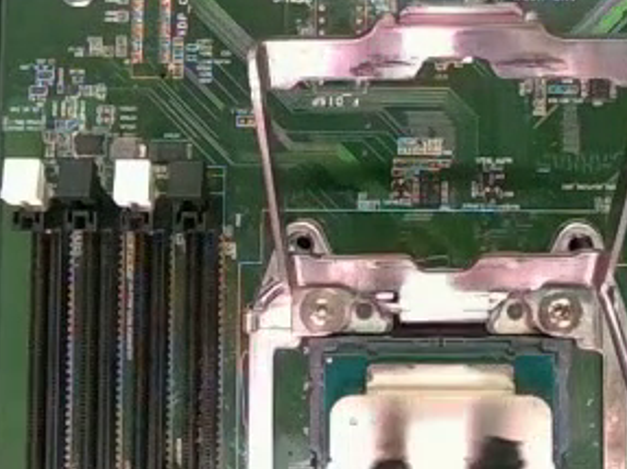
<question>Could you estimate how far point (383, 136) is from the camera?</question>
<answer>18 cm.</answer>
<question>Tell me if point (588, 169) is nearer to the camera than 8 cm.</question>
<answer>No.</answer>
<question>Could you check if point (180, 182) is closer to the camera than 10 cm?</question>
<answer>No.</answer>
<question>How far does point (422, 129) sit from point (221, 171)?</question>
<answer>4 cm.</answer>
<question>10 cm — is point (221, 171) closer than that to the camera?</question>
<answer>No.</answer>
